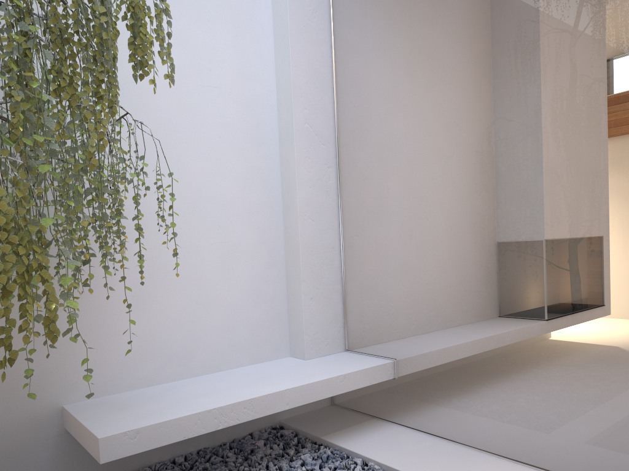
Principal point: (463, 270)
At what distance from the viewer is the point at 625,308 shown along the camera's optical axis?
2024mm

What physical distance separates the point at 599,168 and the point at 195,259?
219 cm

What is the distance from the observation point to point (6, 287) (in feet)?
3.70

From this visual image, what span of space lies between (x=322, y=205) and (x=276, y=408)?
1301mm

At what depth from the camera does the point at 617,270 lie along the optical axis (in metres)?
2.04

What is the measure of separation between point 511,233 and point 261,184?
5.46ft

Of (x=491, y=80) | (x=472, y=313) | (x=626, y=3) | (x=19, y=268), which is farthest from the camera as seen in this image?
(x=472, y=313)

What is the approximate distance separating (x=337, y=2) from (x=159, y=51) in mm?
1768

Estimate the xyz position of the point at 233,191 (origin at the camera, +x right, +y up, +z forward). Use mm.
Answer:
(-1327, 458, 3002)

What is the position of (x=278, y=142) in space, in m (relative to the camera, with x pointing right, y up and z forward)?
(-1.14, 0.79, 3.20)

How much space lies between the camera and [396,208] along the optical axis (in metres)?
2.93

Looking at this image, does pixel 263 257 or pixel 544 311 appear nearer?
pixel 544 311

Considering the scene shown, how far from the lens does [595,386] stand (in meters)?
2.13

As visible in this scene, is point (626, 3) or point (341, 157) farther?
point (341, 157)

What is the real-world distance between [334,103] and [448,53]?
3.31ft

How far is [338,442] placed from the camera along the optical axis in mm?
2819

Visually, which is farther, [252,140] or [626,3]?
[252,140]

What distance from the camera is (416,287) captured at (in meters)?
2.85

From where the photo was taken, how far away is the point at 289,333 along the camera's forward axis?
3.27 m

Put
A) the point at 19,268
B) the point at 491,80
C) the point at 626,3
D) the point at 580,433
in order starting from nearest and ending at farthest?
the point at 19,268 < the point at 626,3 < the point at 580,433 < the point at 491,80

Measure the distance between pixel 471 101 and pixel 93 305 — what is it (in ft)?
6.80

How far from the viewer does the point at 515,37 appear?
7.53 ft

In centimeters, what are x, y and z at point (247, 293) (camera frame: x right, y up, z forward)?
(-126, -14, 307)
